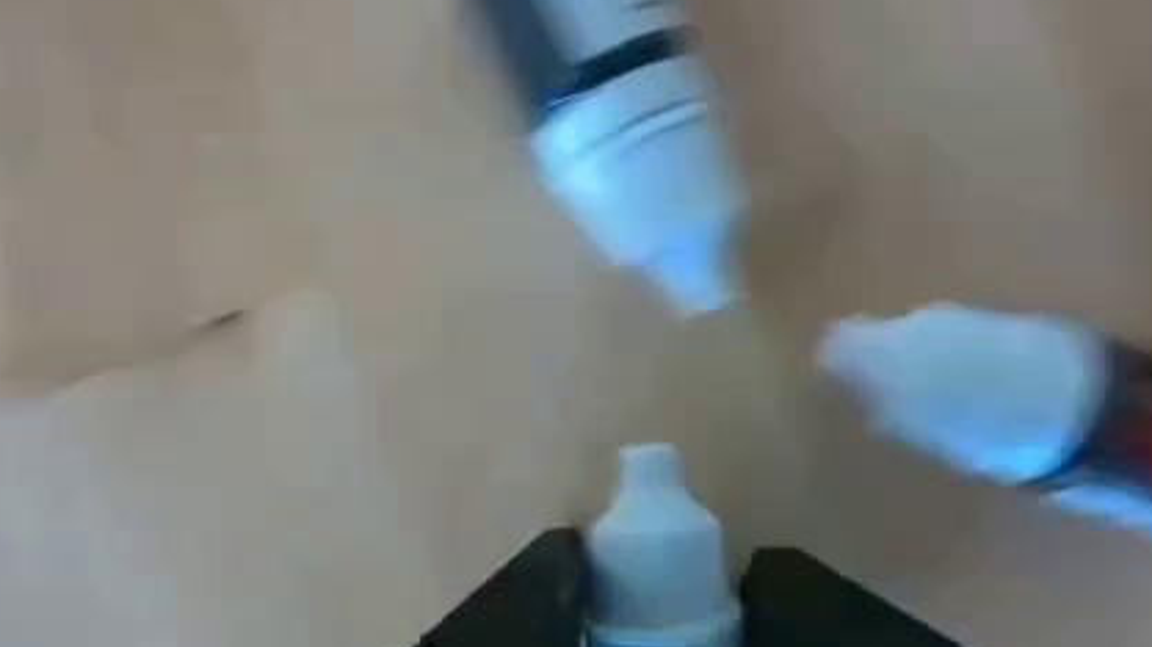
width of the white cap at (x=976, y=380) in scene ... 1.6 cm.
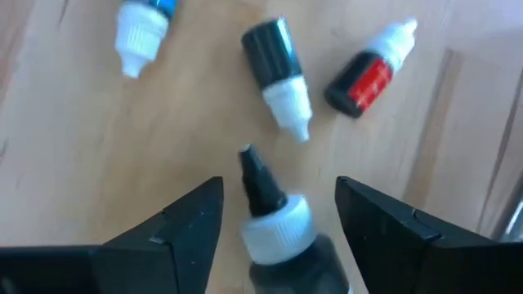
width of the bottle at (x=358, y=85) in scene ... 1.6 cm.
